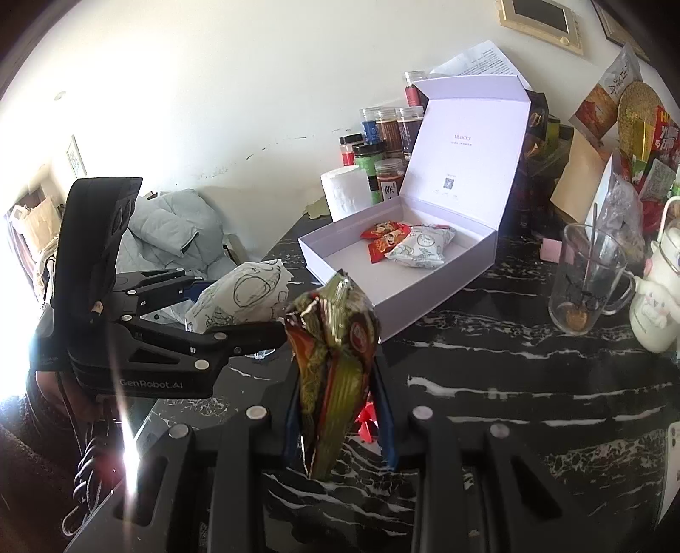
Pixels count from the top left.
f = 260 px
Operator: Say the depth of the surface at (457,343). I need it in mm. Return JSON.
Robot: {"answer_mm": 270}
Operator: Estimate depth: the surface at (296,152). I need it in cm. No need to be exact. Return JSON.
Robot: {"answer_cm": 69}
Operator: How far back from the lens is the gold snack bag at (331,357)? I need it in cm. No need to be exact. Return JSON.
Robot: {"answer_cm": 9}
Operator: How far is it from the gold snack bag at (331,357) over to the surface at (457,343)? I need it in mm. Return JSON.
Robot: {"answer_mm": 230}
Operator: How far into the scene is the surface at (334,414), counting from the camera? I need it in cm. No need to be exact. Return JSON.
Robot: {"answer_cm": 9}
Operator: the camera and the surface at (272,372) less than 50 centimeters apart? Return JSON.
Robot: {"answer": true}
